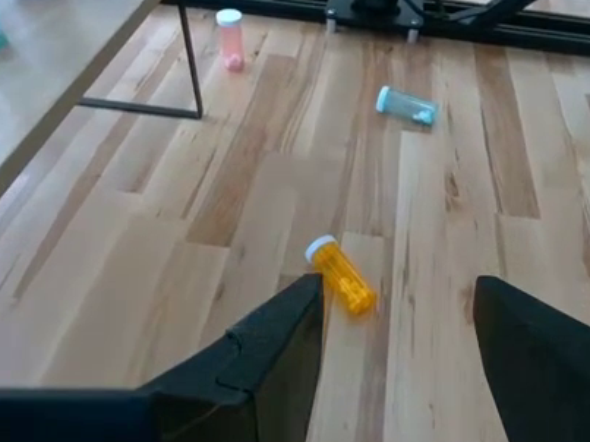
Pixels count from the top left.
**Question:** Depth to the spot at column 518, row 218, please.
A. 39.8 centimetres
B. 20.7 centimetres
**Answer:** A.

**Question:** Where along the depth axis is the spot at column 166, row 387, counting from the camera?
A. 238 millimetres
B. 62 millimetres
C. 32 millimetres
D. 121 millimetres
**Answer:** B.

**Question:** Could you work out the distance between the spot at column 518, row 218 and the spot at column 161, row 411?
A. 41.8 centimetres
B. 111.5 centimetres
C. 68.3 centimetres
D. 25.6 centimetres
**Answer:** A.

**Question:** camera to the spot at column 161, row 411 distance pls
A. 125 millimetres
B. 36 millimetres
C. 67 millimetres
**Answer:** B.

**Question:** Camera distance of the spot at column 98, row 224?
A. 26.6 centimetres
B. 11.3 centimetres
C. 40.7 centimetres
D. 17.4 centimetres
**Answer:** C.

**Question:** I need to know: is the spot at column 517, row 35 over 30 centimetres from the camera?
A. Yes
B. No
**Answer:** A.

